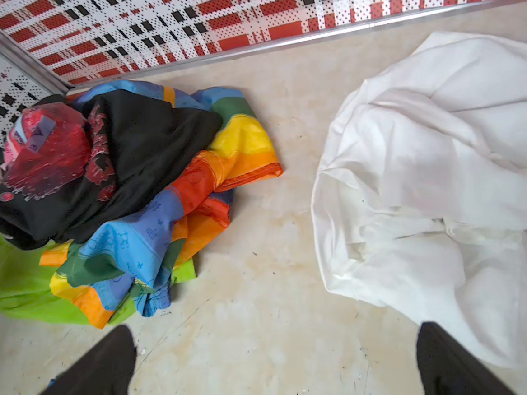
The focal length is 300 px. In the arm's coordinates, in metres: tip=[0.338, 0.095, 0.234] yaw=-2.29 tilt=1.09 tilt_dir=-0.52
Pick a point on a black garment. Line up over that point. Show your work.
Black garment: at (154, 138)
Going straight down, the gripper lands at: (365, 371)
Offset right in the image ~ -0.198 m
Offset up in the image ~ 0.221 m
Image right, in the arm's axes = (cos(yaw), sin(yaw)) = (cos(-2.29), sin(-2.29)) = (-0.659, -0.752)
Image up, in the arm's axes = (-sin(yaw), cos(yaw)) = (0.752, -0.659)
Move = offset right * image right + offset up * image up = -0.198 * (-0.659, -0.752) + 0.221 * (0.752, -0.659) = (0.297, 0.003) m
Goal = tip + move = (0.338, 0.095) + (0.297, 0.003) = (0.635, 0.098) m
Distance to move = sqrt(0.297**2 + 0.003**2) = 0.297 m
Lined up before moving (within 0.02 m)? 0.297 >= 0.02, so no
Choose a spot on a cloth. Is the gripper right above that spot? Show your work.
Cloth: at (486, 135)
Going straight down, the gripper lands at: (365, 371)
Offset right in the image ~ 0.147 m
Offset up in the image ~ 0.177 m
Image right, in the arm's axes = (cos(yaw), sin(yaw)) = (cos(-2.29), sin(-2.29)) = (-0.659, -0.752)
Image up, in the arm's axes = (-sin(yaw), cos(yaw)) = (0.752, -0.659)
Move = offset right * image right + offset up * image up = 0.147 * (-0.659, -0.752) + 0.177 * (0.752, -0.659) = (0.036, -0.227) m
Goal = tip + move = (0.338, 0.095) + (0.036, -0.227) = (0.374, -0.132) m
Distance to move = sqrt(0.036**2 + (-0.227)**2) = 0.230 m
Lined up (within 0.02 m)? 0.230 >= 0.02, so no
